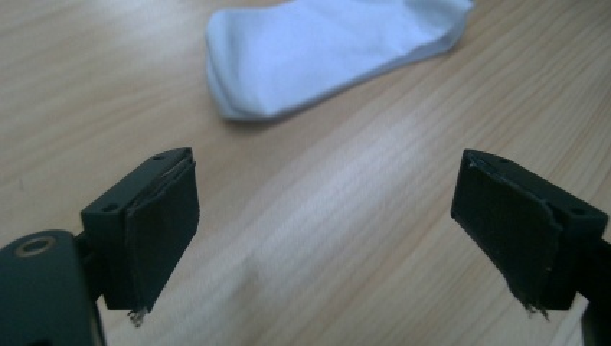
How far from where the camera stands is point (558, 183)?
6.76 inches

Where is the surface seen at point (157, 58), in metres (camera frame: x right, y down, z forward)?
(-0.098, -0.076, 0.206)

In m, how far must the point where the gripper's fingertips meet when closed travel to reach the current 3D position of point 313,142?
0.071

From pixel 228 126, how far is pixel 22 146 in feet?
0.373

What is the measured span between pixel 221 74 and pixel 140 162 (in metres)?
0.066

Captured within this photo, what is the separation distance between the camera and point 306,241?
0.154 metres

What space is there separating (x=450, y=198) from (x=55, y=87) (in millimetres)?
243

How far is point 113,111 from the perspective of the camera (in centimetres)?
18.5

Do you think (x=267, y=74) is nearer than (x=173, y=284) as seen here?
No

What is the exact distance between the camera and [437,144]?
0.593 feet

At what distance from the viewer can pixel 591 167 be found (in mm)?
176

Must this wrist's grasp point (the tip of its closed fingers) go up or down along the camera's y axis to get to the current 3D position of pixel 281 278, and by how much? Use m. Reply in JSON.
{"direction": "down", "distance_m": 0.047}

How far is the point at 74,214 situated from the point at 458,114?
0.724 ft

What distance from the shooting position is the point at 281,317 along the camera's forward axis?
0.454 feet

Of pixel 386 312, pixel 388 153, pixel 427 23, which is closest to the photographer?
pixel 386 312

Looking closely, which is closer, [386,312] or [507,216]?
[507,216]

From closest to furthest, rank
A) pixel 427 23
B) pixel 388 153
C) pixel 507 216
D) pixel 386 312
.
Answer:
pixel 507 216 < pixel 386 312 < pixel 388 153 < pixel 427 23

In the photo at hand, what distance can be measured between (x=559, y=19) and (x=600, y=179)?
0.136 metres

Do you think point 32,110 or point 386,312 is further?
point 32,110

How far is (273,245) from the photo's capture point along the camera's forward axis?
153 millimetres

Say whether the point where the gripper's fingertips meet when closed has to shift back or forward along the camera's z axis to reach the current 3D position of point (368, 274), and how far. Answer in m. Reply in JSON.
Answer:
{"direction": "forward", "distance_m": 0.037}

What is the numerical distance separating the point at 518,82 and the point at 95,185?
262mm

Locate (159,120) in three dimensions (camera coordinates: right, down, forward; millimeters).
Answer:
(-86, -31, 184)

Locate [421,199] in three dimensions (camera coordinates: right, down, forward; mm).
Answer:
(61, 14, 166)

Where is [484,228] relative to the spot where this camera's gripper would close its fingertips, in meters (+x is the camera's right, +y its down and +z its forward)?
(0.039, 0.013, -0.027)

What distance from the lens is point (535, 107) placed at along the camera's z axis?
195 mm

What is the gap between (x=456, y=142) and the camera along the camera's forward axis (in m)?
0.182
